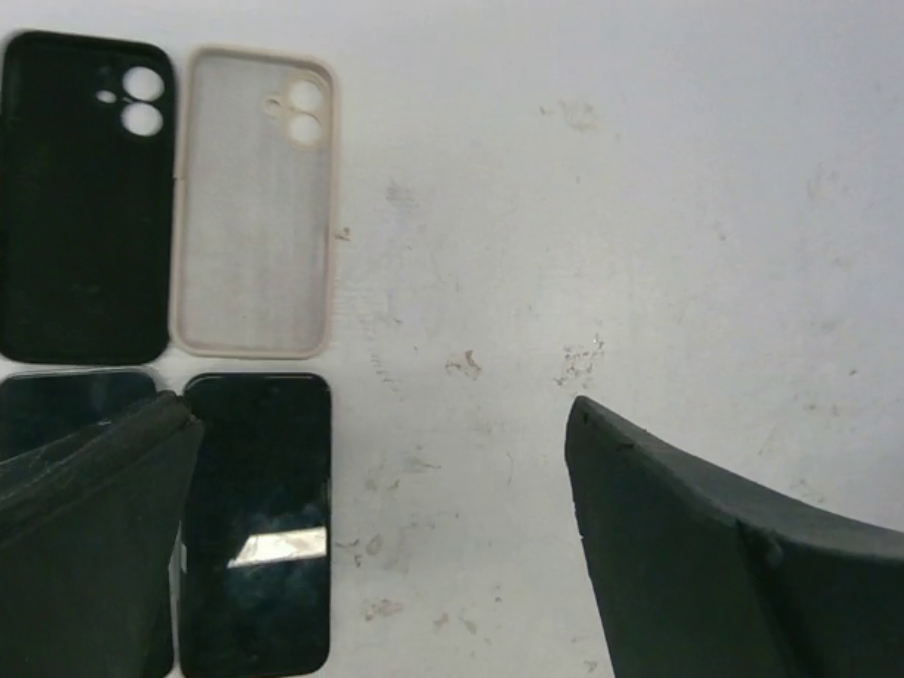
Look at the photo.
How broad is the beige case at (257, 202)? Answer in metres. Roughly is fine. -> 0.08
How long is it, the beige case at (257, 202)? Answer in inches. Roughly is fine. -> 6
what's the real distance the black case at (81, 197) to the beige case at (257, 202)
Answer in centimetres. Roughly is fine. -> 8
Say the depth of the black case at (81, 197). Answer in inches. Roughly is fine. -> 12
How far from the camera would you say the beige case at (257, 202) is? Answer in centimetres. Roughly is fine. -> 32
